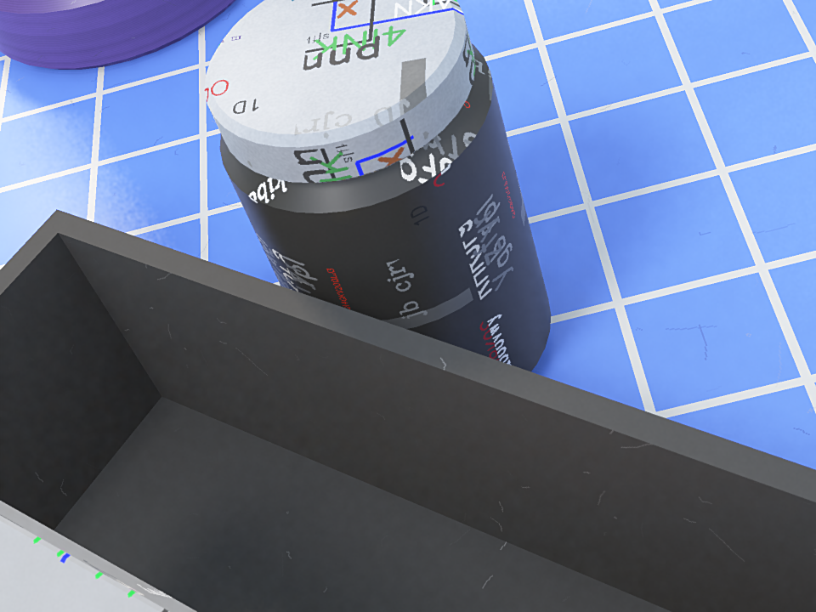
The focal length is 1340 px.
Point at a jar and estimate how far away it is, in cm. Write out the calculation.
Location: (382, 168)
Edges: (250, 223), (511, 156)
Size in pixels = √((511 − 250)² + (223 − 156)²) = 269 px
Physical size ≈ 6.6 cm
Distance = focal length × physical size ÷ size in pixels = 1340 × 6.6 ÷ 269 = 32.9 cm
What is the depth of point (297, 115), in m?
0.296
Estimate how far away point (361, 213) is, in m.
0.303
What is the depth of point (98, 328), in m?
0.369
